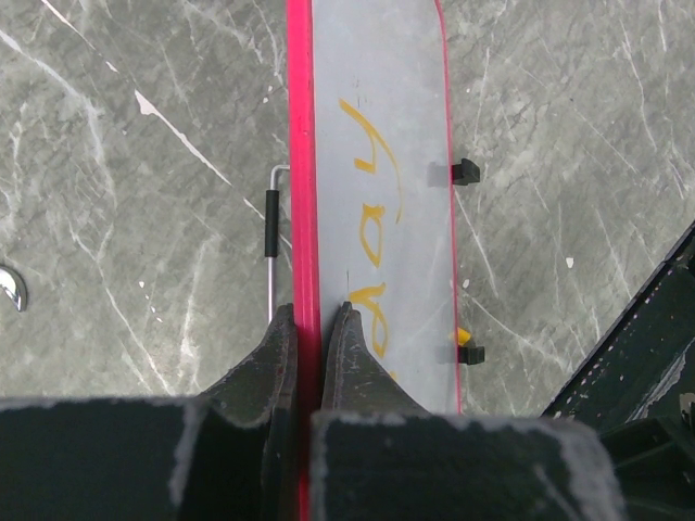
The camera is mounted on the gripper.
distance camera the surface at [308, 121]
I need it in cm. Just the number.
12.8

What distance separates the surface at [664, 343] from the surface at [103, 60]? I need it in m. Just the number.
0.547

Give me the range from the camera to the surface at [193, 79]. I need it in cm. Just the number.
36.3

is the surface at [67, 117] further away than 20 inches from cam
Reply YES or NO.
NO

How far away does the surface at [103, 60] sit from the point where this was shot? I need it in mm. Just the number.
350

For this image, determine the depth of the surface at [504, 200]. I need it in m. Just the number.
0.420

